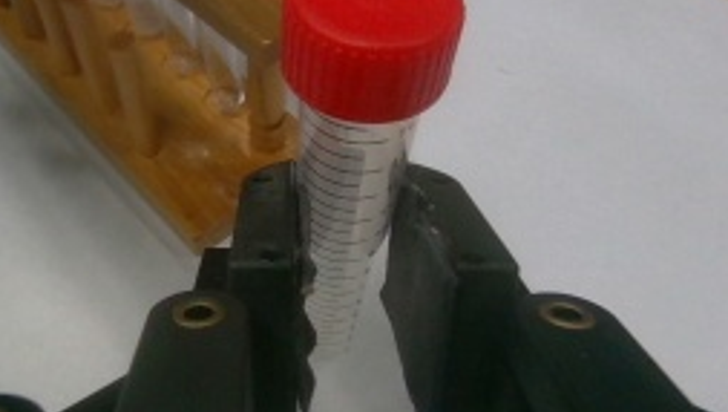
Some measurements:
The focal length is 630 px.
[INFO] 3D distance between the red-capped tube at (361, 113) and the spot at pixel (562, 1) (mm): 323
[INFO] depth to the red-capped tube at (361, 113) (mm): 62
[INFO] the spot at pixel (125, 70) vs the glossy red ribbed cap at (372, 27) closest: glossy red ribbed cap at (372, 27)
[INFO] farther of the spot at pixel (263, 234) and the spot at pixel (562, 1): spot at pixel (562, 1)
